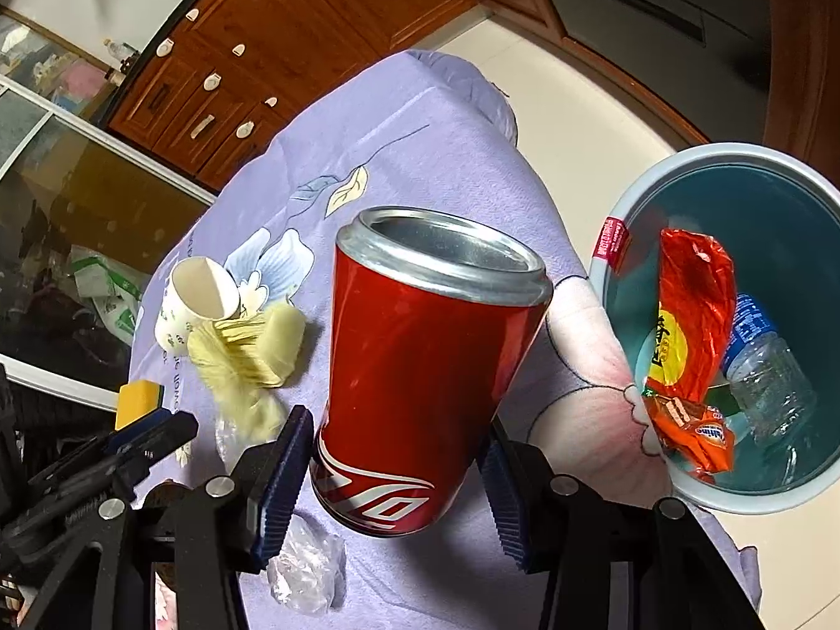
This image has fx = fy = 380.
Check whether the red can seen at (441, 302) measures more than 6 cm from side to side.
No.
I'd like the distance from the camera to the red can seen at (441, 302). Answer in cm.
7.4 cm.
